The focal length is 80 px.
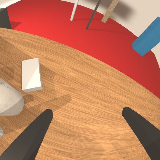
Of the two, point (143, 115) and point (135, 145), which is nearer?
point (135, 145)

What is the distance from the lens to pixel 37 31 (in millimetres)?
1371

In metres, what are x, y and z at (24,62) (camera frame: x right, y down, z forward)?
(-0.142, -0.044, 0.173)

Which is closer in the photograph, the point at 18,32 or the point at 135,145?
the point at 135,145

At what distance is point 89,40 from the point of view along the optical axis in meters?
1.659

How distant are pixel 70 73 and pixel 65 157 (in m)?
0.233

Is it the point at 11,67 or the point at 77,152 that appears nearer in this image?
the point at 77,152

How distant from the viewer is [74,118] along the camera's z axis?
182 millimetres

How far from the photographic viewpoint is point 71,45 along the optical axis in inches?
56.91

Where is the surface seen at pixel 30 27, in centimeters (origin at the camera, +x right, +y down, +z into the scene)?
(-115.6, -123.0, 136.8)

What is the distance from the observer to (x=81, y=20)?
198.5 cm

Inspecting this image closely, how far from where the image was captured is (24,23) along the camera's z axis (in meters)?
1.385

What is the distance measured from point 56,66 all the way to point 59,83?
0.053m

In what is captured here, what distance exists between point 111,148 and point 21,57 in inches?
15.60

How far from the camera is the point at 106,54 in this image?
1631 mm

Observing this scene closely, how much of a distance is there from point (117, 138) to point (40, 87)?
0.266m

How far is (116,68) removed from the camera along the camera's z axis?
1.563 metres
